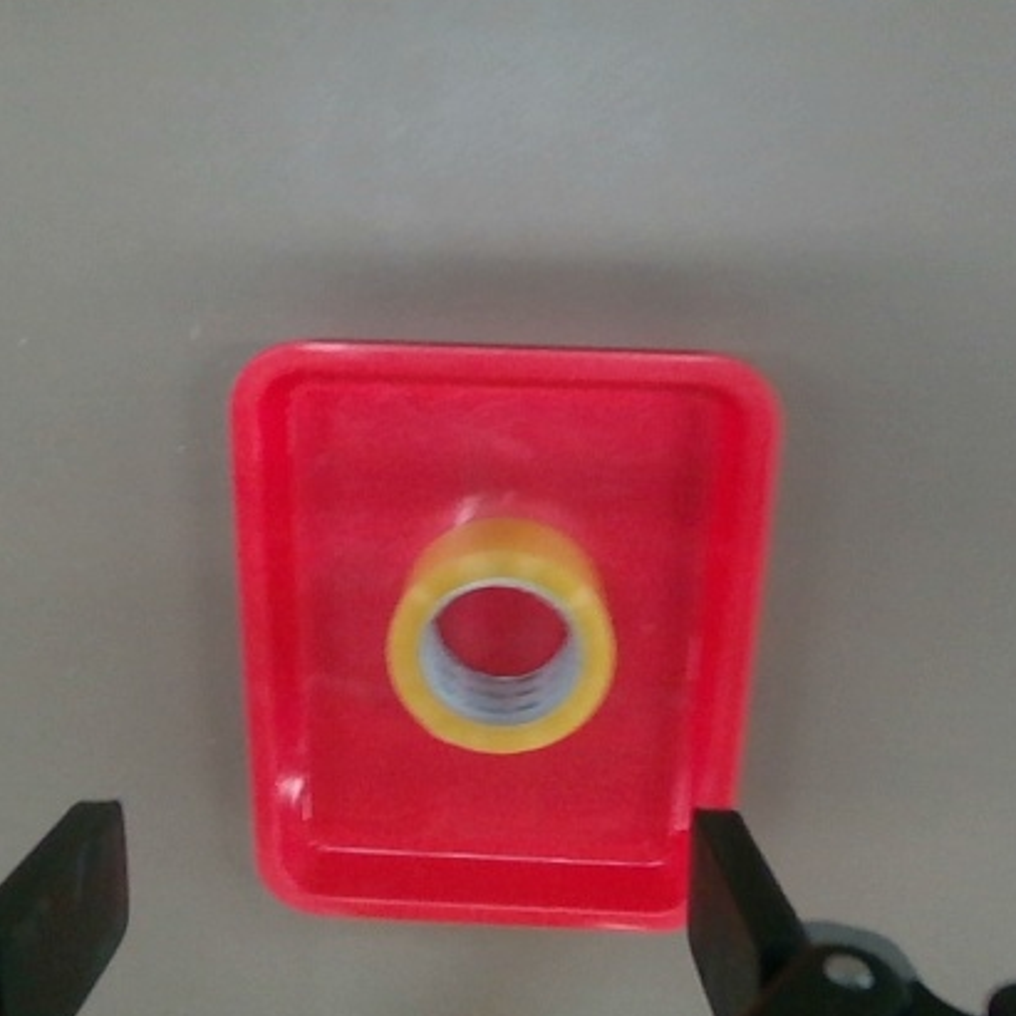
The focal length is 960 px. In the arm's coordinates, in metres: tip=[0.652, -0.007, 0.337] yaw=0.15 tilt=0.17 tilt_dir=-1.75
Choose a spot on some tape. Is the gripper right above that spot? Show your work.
Tape: at (501, 635)
Where the gripper would land: (487, 418)
Offset right in the image ≈ 0.007 m
Offset up in the image ≈ -0.123 m
Image right, in the arm's axes = (cos(yaw), sin(yaw)) = (cos(0.15), sin(0.15)) = (0.989, 0.149)
Image up, in the arm's axes = (-sin(yaw), cos(yaw)) = (-0.149, 0.989)
Move = offset right · image right + offset up · image up = 0.007 · (0.989, 0.149) + (-0.123) · (-0.149, 0.989) = (0.025, -0.121) m
Goal = tip + move = (0.652, -0.007) + (0.025, -0.121) = (0.677, -0.128) m
Distance to move = √(0.025² + (-0.121)²) = 0.124 m
Lined up (within 0.02 m)? 0.124 ≥ 0.02, so no
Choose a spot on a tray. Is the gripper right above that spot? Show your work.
Tray: at (301, 630)
Where the gripper would land: (487, 418)
Offset right in the image ≈ -0.104 m
Offset up in the image ≈ -0.120 m
Image right, in the arm's axes = (cos(yaw), sin(yaw)) = (cos(0.15), sin(0.15)) = (0.989, 0.149)
Image up, in the arm's axes = (-sin(yaw), cos(yaw)) = (-0.149, 0.989)
Move = offset right · image right + offset up · image up = -0.104 · (0.989, 0.149) + (-0.120) · (-0.149, 0.989) = (-0.085, -0.134) m
Goal = tip + move = (0.652, -0.007) + (-0.085, -0.134) = (0.567, -0.141) m
Distance to move = √((-0.085)² + (-0.134)²) = 0.159 m
Lined up (within 0.02 m)? 0.159 ≥ 0.02, so no
